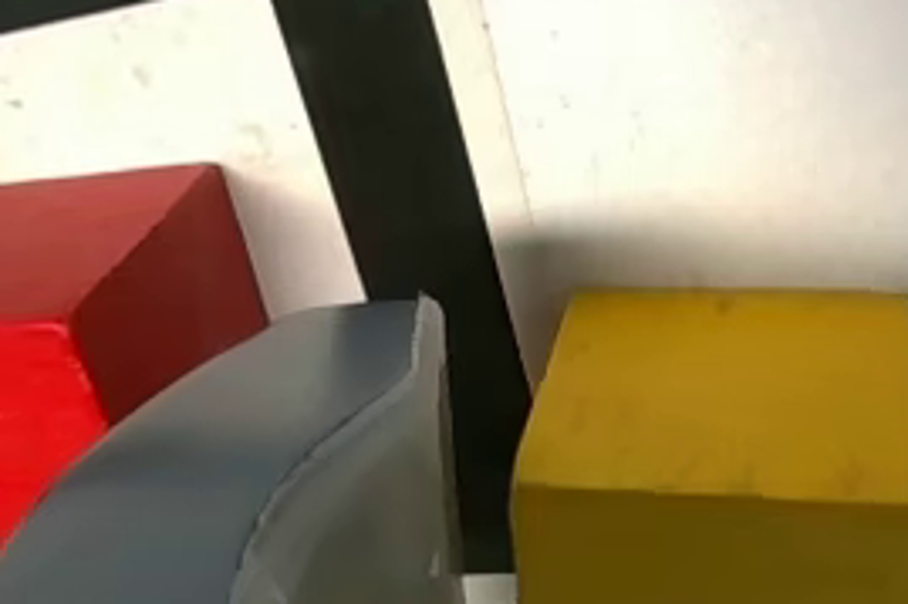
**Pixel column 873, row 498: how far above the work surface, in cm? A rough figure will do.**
Its height is 4 cm.

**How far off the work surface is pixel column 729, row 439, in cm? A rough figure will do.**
It's 3 cm up.

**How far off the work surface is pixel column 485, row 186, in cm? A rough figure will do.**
It's 0 cm up.

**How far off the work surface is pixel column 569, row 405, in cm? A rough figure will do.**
Its height is 3 cm.

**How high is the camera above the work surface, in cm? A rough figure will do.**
It's 14 cm up.

